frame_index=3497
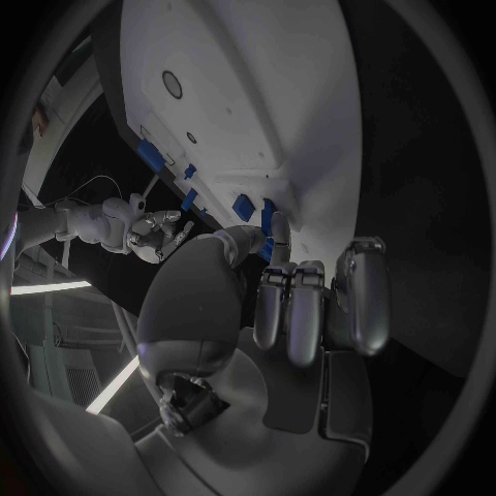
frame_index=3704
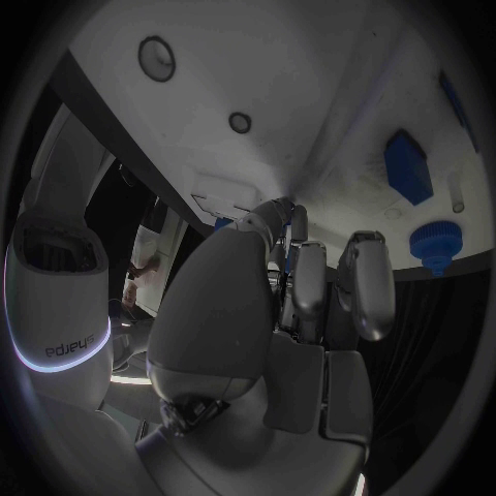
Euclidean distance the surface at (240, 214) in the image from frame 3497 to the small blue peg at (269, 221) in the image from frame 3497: 4.1 centimeters.
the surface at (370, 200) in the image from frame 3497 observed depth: 6.9 centimeters.
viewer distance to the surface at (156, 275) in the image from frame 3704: 154.2 centimeters.
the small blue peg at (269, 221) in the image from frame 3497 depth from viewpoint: 12.7 centimeters.
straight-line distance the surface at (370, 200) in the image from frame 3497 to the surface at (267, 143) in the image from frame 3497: 7.3 centimeters.
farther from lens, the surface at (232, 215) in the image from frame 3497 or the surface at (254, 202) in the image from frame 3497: The surface at (232, 215) in the image from frame 3497.
